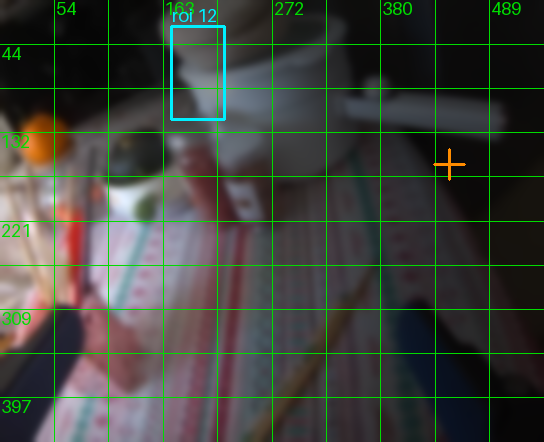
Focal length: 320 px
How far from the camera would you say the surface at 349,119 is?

49.9 cm

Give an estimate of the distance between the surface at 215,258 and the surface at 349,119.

25.9 cm

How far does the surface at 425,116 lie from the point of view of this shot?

40.0 cm

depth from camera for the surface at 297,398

30.2 cm

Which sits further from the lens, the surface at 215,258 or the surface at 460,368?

The surface at 215,258

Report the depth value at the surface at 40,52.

49.8 cm

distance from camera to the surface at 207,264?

45.4 cm

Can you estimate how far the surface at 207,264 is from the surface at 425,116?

31.4 cm

